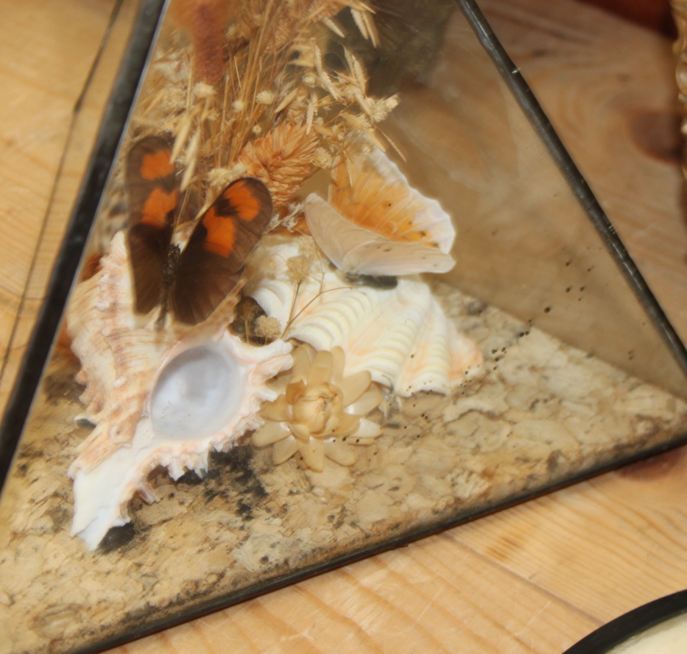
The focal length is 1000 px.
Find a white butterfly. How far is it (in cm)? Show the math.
Location: (378, 221)
Endpoints: (311, 194), (453, 260)
Size in the image = sqrt((453 - 311)**2 + (260 - 194)**2) = 157 px
Real size ~ 5.3 cm
Depth = focal length * real size / size in the image = 1000 * 5.3 / 157 = 33.8 cm
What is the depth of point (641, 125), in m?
0.430
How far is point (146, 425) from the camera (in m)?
0.282
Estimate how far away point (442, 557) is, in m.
0.327
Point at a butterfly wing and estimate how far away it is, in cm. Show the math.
Location: (149, 215)
Endpoints: (146, 313), (152, 136)
Size in the image = sqrt((152 - 146)**2 + (313 - 136)**2) = 177 px
Real size ~ 4.5 cm
Depth = focal length * real size / size in the image = 1000 * 4.5 / 177 = 25.4 cm
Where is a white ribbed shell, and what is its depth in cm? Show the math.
Location: (366, 324)
Endpoints: (255, 274), (474, 373)
Size in the image = sqrt((474 - 255)**2 + (373 - 274)**2) = 240 px
Real size ~ 8.1 cm
Depth = focal length * real size / size in the image = 1000 * 8.1 / 240 = 33.8 cm
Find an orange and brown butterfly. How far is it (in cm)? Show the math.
Location: (205, 244)
Endpoints: (159, 135), (208, 316)
Size in the image = sqrt((208 - 159)**2 + (316 - 135)**2) = 188 px
Real size ~ 4.9 cm
Depth = focal length * real size / size in the image = 1000 * 4.9 / 188 = 26.1 cm
